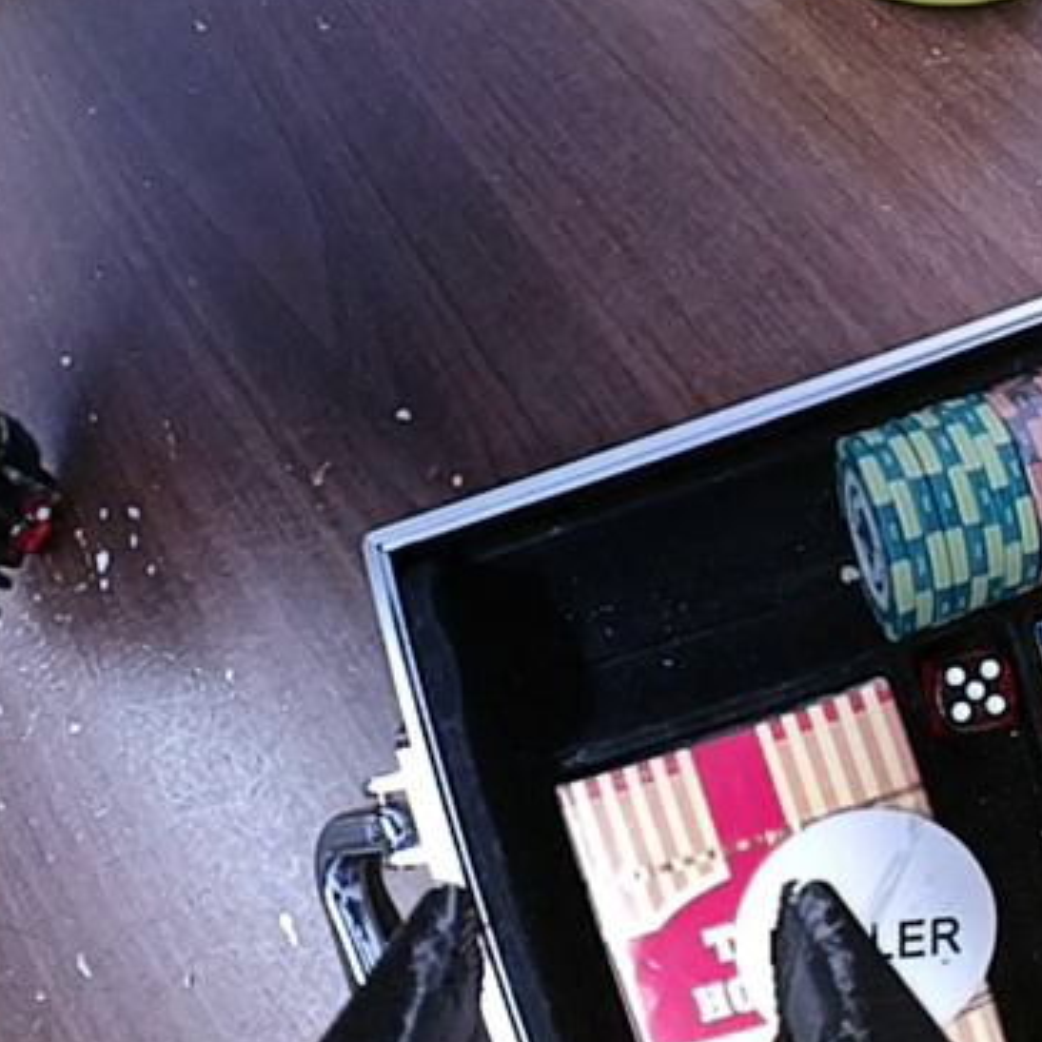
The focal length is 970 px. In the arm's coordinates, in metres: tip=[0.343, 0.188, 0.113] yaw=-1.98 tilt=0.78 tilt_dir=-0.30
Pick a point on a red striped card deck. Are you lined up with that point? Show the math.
Red striped card deck: at (672, 832)
Going straight down, the gripper lands at: (677, 855)
Error right in the picture ≈ -0.001 m
Error up in the picture ≈ 0.004 m
Picture right, in the arm's axes = (cos(yaw), sin(yaw)) = (cos(-1.98), sin(-1.98)) = (-0.398, -0.917)
Picture up, in the arm's axes = (-sin(yaw), cos(yaw)) = (0.917, -0.398)
Move = error right · picture right + error up · picture up = -0.001 · (-0.398, -0.917) + 0.004 · (0.917, -0.398) = (0.004, -0.001) m
New position = tip + move = (0.343, 0.188) + (0.004, -0.001) = (0.347, 0.187) m
Distance to move = √(0.004² + (-0.001)²) = 0.004 m
Lined up (within 0.02 m)? 0.004 < 0.02, so yes
